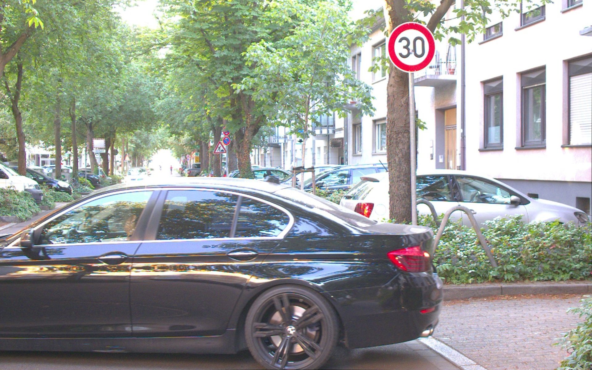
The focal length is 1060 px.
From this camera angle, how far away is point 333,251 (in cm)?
773

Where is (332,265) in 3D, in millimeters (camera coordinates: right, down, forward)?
(279, 607, 7620)

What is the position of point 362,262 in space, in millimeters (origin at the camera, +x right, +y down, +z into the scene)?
(493, 586, 7640)

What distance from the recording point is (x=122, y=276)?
7.76 meters

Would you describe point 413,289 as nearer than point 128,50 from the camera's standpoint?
Yes

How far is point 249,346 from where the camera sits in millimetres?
7690

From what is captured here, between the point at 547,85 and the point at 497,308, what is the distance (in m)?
15.4

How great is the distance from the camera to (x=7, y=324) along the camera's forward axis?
7.93m

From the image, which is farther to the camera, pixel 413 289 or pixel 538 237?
pixel 538 237

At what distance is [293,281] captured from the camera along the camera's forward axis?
7.68m

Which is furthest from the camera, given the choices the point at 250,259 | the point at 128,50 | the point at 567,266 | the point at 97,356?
the point at 128,50

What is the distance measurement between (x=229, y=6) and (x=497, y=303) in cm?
2808

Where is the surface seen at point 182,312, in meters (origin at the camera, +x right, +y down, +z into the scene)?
(-0.82, 0.96, 7.79)

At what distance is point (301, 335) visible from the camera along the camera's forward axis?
7620 mm

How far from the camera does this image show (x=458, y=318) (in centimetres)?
1092

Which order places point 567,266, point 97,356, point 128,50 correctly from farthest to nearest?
point 128,50
point 567,266
point 97,356

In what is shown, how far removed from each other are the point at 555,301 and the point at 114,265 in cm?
584

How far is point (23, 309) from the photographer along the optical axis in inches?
312

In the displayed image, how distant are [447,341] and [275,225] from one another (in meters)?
2.26

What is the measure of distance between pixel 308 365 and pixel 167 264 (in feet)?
4.17

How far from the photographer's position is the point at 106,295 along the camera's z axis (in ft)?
25.7

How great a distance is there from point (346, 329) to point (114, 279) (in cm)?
174

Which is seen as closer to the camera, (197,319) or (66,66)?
(197,319)
